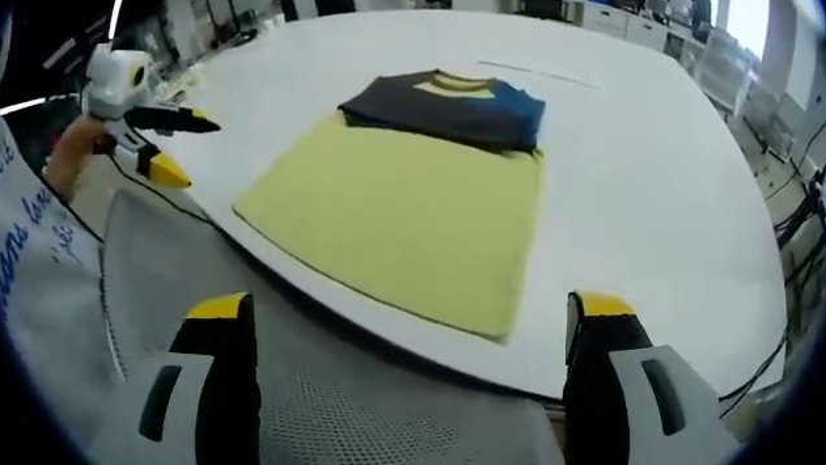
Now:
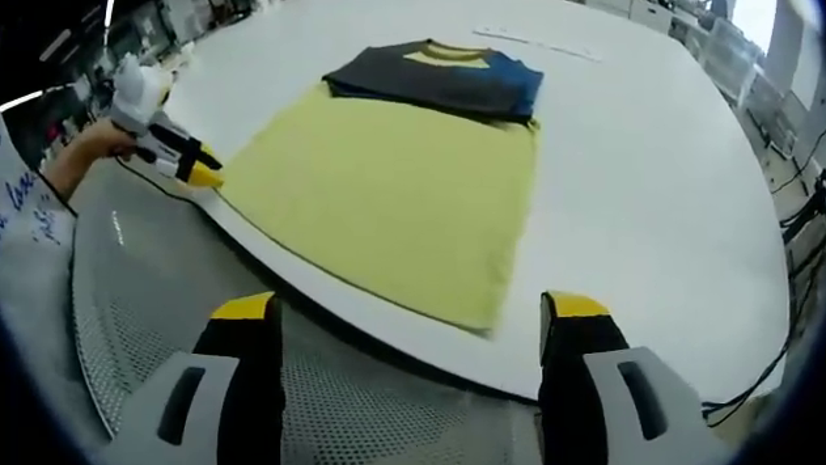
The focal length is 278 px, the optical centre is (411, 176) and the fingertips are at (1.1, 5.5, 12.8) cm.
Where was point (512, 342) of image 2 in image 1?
[526, 347]
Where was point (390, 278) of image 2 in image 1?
[410, 292]
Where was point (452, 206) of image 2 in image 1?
[466, 229]
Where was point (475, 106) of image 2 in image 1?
[484, 137]
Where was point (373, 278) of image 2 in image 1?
[394, 292]
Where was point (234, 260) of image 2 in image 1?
[260, 280]
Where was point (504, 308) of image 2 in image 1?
[517, 317]
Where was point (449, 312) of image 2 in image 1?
[465, 321]
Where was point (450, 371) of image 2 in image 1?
[469, 373]
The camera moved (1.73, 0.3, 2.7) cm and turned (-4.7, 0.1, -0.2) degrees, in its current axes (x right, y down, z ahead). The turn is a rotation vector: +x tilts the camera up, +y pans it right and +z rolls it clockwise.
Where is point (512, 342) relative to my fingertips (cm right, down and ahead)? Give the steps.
Same point in image 1: (526, 347)
Lens distortion: too large to triangulate
Estimated depth ≈ 16.5 cm
Right of the camera ≈ 7.3 cm
Down from the camera ≈ 12.0 cm
Offset = (right, down, depth) − fingertips = (7.3, 12.0, 16.5) − (1.1, 5.5, 12.8) = (6.2, 6.5, 3.7) cm
Between the fingers? no
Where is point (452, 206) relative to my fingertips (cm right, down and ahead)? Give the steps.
Same point in image 1: (466, 229)
Lens distortion: too large to triangulate
Estimated depth ≈ 24.9 cm
Right of the camera = (x − centre x) × depth / focal length = (452 − 411) × 24.9 / 278 = 3.7 cm
Down from the camera = (y − centre y) × depth / focal length = (206 − 176) × 24.9 / 278 = 2.7 cm
Offset = (right, down, depth) − fingertips = (3.7, 2.7, 24.9) − (1.1, 5.5, 12.8) = (2.6, -2.8, 12.1) cm
Between the fingers? no
